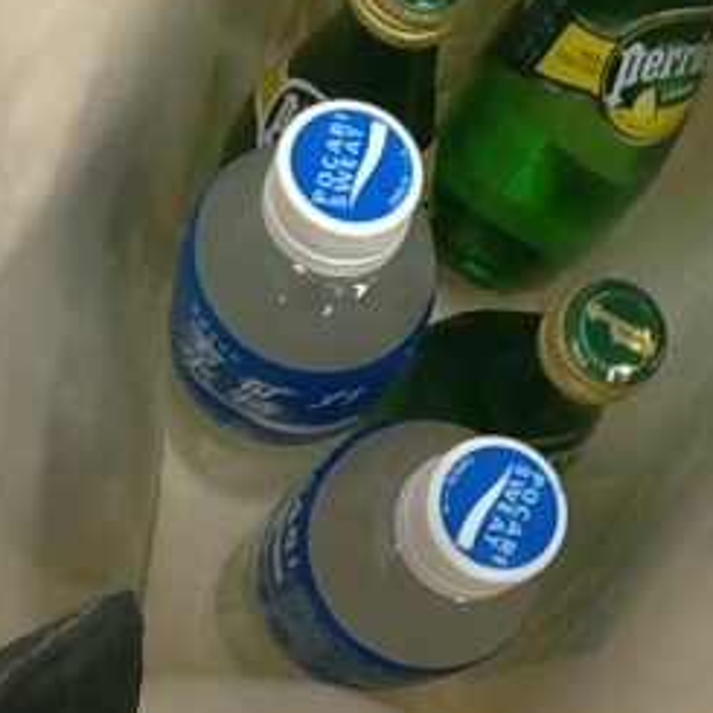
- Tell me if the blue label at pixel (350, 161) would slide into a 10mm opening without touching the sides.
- Nope.
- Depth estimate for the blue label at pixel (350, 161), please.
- 227mm.
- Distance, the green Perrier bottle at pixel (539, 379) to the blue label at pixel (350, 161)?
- 88mm.
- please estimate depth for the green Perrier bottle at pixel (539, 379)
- 295mm.
